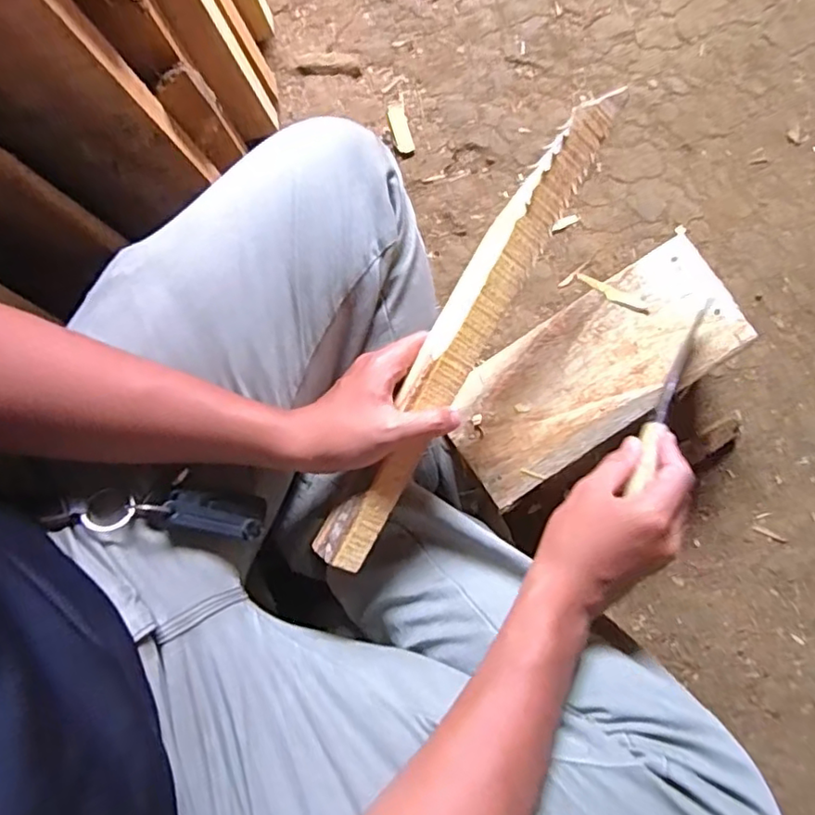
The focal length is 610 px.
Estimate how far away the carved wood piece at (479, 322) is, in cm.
45.1
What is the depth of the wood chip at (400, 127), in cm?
74.3
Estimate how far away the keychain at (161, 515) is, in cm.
41.3
